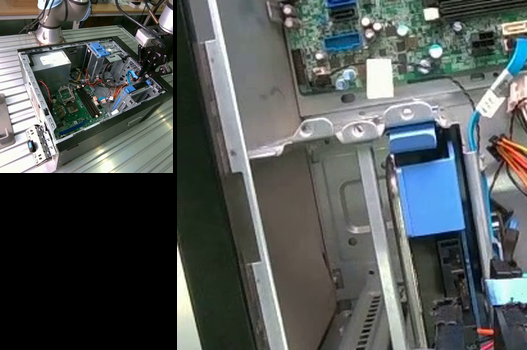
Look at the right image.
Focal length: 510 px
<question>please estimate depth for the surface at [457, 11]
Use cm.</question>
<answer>30.4 cm, roughly.</answer>
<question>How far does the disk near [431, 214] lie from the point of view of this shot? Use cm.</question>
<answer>18.7 cm.</answer>
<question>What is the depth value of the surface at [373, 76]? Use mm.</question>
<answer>It's 271 mm away.</answer>
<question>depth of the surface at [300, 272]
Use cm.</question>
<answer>About 29.7 cm from the camera.</answer>
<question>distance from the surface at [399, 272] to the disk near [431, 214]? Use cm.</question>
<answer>About 2.9 cm apart.</answer>
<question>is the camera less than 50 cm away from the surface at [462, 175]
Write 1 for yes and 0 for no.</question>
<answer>1</answer>
